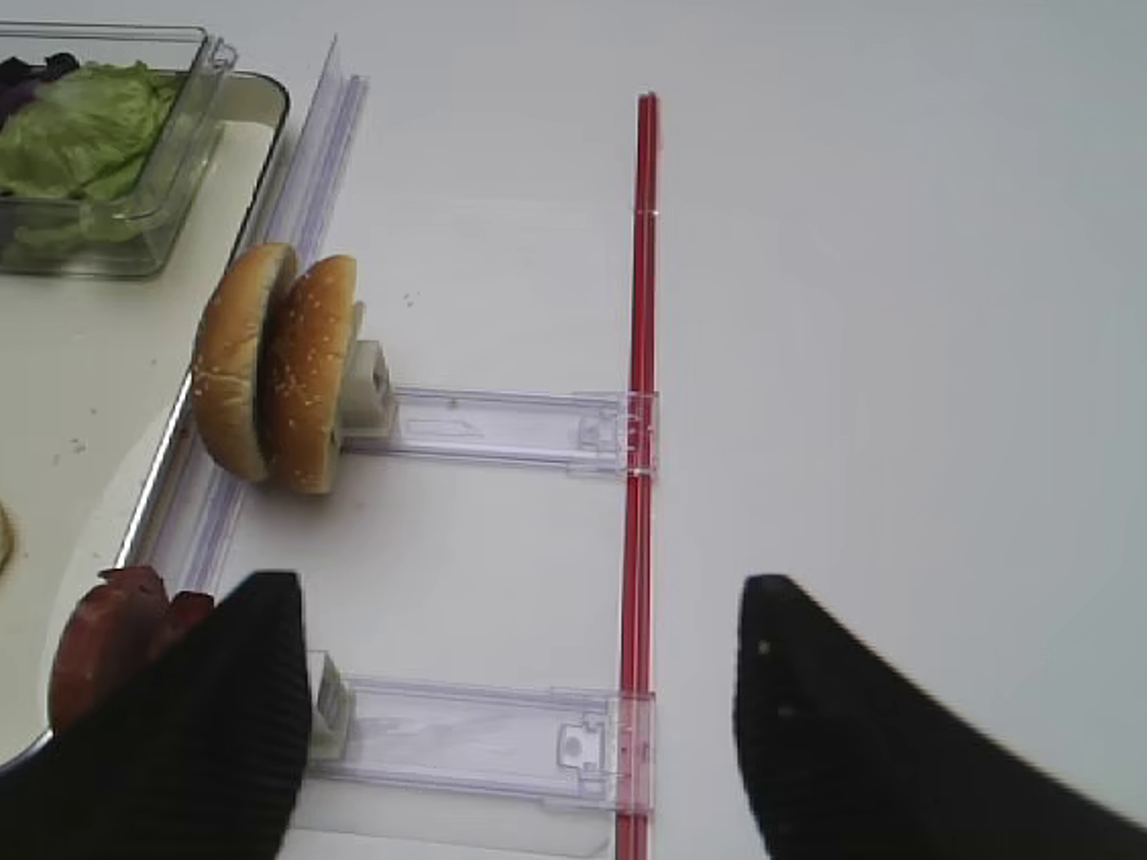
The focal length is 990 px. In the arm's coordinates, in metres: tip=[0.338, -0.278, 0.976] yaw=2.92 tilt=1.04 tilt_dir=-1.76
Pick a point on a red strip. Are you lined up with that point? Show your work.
Red strip: pixel (640, 449)
Spot straight below the gripper: below the picture
Error right in the picture: about 0.039 m
Error up in the picture: about 0.178 m
Picture right, in the arm's axes = (cos(yaw), sin(yaw)) = (cos(2.92), sin(2.92)) = (-0.976, 0.220)
Picture up, in the arm's axes = (-sin(yaw), cos(yaw)) = (-0.220, -0.976)
Move = error right * picture right + error up * picture up = 0.039 * (-0.976, 0.220) + 0.178 * (-0.220, -0.976) = (-0.077, -0.165) m
Target = tip + move = (0.338, -0.278) + (-0.077, -0.165) = (0.261, -0.443) m
Length of the move = sqrt((-0.077)^2 + (-0.165)^2) = 0.182 m
Lined up (within 0.02 m)? 0.182 >= 0.02, so no
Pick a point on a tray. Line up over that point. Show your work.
Tray: pixel (66, 467)
Spot straight below the gripper: below the picture
Error right in the picture: about -0.192 m
Error up in the picture: about 0.170 m
Picture right, in the arm's axes = (cos(yaw), sin(yaw)) = (cos(2.92), sin(2.92)) = (-0.976, 0.220)
Picture up, in the arm's axes = (-sin(yaw), cos(yaw)) = (-0.220, -0.976)
Move = error right * picture right + error up * picture up = -0.192 * (-0.976, 0.220) + 0.170 * (-0.220, -0.976) = (0.150, -0.208) m
Target = tip + move = (0.338, -0.278) + (0.150, -0.208) = (0.488, -0.486) m
Length of the move = sqrt(0.150^2 + (-0.208)^2) = 0.256 m
Lined up to begin with (within 0.02 m)? 0.256 >= 0.02, so no
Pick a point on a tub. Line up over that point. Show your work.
Tub: pixel (174, 141)
Spot straight below the gripper: below the picture
Error right in the picture: about -0.173 m
Error up in the picture: about 0.333 m
Picture right, in the arm's axes = (cos(yaw), sin(yaw)) = (cos(2.92), sin(2.92)) = (-0.976, 0.220)
Picture up, in the arm's axes = (-sin(yaw), cos(yaw)) = (-0.220, -0.976)
Move = error right * picture right + error up * picture up = -0.173 * (-0.976, 0.220) + 0.333 * (-0.220, -0.976) = (0.096, -0.363) m
Target = tip + move = (0.338, -0.278) + (0.096, -0.363) = (0.434, -0.641) m
Length of the move = sqrt(0.096^2 + (-0.363)^2) = 0.375 m
Lined up to begin with (within 0.02 m)? 0.375 >= 0.02, so no
